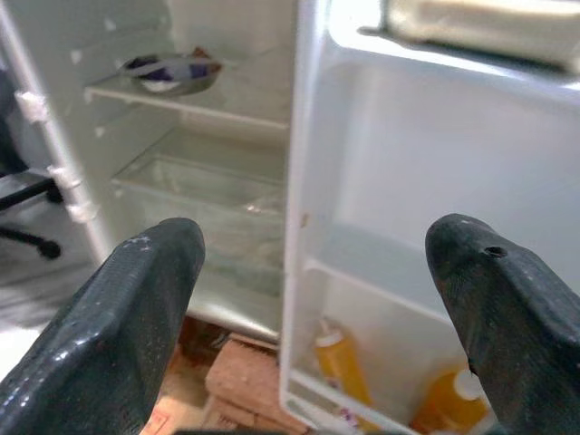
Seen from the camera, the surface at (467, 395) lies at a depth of 16.1 in.
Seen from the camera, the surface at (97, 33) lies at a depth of 23.2 in.
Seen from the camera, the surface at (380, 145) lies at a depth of 13.1 in.
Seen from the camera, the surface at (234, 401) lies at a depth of 27.9 in.
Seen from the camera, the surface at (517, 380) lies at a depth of 2.6 in.
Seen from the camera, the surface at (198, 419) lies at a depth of 31.9 in.
